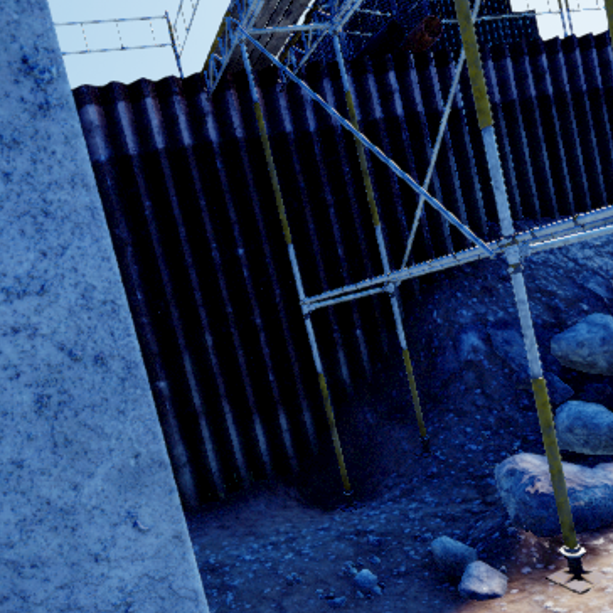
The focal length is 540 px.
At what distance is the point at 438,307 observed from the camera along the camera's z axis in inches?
441

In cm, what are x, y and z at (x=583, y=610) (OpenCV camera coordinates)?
(203, 227, 399)

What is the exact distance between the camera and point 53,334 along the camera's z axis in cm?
81

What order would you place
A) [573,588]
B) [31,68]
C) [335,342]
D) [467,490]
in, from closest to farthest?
[31,68], [573,588], [467,490], [335,342]

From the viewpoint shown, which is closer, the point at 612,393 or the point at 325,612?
the point at 325,612

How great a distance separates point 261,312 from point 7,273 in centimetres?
942

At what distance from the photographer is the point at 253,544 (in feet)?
23.6

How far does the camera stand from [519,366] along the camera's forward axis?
9745 millimetres

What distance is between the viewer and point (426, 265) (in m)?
5.35

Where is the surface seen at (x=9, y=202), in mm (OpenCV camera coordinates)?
(-457, -156, 804)

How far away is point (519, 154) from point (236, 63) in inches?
261

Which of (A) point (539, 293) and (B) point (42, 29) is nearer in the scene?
(B) point (42, 29)

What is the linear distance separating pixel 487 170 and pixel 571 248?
239cm

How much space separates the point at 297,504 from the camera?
905 cm

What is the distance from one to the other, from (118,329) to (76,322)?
2.6 inches

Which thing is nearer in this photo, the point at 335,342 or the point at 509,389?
the point at 509,389

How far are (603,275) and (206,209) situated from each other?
774 centimetres

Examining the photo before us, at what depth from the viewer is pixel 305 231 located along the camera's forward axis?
35.2 feet

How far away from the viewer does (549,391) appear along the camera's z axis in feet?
29.5

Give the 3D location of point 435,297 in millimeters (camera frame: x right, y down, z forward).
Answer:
(2539, -107, 11410)

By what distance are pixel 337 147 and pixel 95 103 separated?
15.0 feet

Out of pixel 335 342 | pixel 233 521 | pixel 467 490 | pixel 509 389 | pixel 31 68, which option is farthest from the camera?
pixel 335 342

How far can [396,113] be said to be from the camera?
11.8 m
